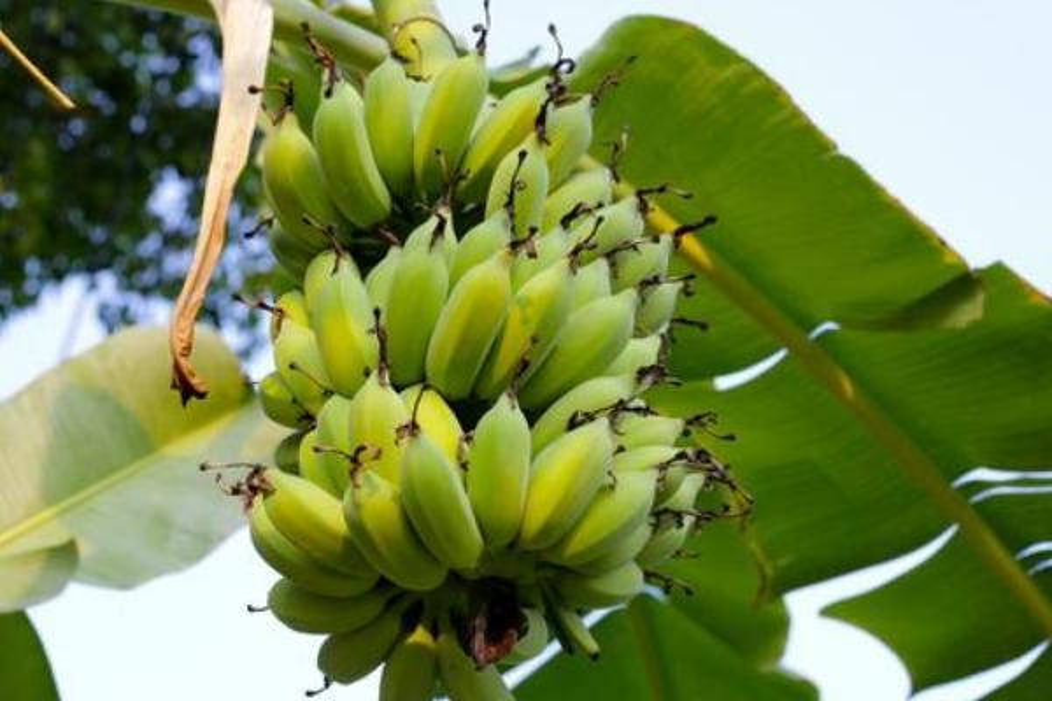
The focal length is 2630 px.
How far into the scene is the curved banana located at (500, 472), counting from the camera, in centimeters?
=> Approx. 173.3 centimeters
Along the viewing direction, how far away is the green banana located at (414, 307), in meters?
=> Approx. 1.826 meters
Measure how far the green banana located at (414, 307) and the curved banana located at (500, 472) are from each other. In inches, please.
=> Approx. 6.2 inches
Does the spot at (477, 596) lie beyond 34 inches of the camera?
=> Yes
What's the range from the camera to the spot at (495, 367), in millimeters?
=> Approx. 1836 millimeters
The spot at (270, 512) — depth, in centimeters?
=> Approx. 176.5 centimeters
